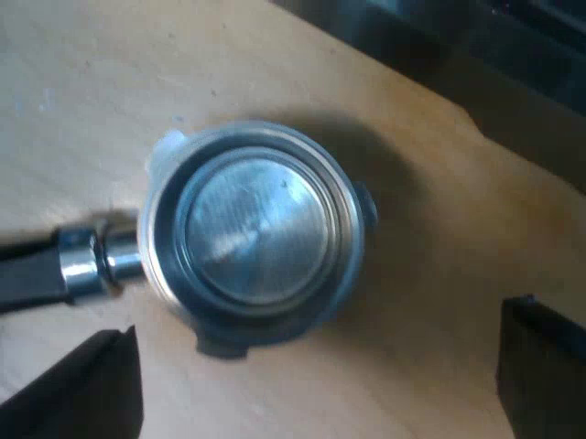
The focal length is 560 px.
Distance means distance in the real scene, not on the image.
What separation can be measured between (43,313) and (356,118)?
0.416ft

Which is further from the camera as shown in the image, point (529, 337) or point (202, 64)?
point (202, 64)

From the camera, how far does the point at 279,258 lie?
16.8 centimetres

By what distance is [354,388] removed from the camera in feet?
0.645

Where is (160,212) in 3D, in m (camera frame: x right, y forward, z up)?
(-0.038, 0.151, 0.005)

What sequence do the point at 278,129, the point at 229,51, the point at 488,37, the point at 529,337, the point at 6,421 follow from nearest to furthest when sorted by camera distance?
the point at 6,421 → the point at 529,337 → the point at 488,37 → the point at 278,129 → the point at 229,51

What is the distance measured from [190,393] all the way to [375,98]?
0.394 feet

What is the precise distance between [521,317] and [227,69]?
0.397 ft

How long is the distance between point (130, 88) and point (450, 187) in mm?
110

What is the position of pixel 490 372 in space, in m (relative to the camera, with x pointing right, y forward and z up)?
(0.065, 0.194, -0.049)

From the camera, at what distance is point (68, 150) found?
188 millimetres

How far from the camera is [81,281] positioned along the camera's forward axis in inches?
6.69

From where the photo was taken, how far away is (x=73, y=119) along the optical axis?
186 mm

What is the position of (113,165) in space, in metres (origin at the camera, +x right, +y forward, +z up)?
(-0.063, 0.188, 0.021)

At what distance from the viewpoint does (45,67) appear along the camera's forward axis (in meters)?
0.184

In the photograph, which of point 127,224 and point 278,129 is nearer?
point 278,129

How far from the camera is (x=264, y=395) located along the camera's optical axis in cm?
19.8

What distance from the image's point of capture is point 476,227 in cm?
18.7

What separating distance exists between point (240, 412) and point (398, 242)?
82 mm

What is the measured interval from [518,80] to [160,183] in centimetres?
9.2

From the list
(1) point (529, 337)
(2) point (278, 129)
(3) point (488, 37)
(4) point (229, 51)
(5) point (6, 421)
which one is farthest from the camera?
(4) point (229, 51)

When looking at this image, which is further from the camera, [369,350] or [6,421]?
[369,350]

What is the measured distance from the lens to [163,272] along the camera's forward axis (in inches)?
5.92
